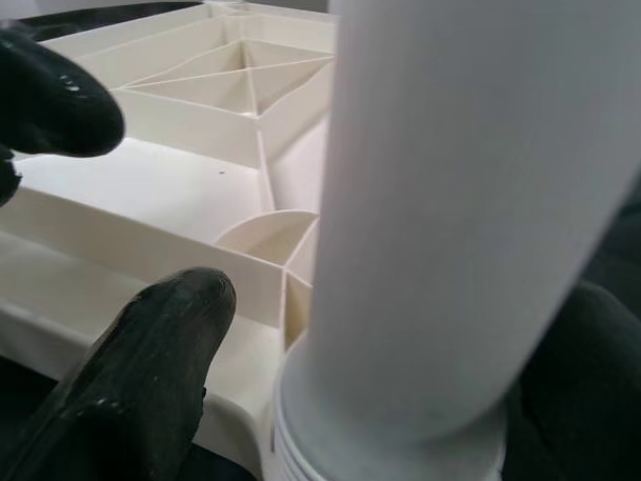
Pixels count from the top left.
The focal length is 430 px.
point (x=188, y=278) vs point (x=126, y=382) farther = point (x=188, y=278)
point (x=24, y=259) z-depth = 7in
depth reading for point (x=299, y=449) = 3in
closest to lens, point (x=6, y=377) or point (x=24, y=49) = point (x=24, y=49)
